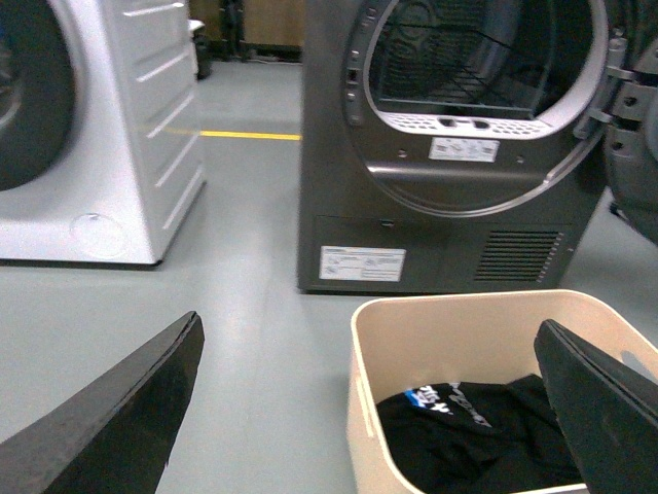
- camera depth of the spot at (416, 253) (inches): 34.2
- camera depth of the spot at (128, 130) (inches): 31.6
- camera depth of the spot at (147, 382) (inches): 2.9
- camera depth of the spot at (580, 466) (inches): 3.4
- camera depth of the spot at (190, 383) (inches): 3.7
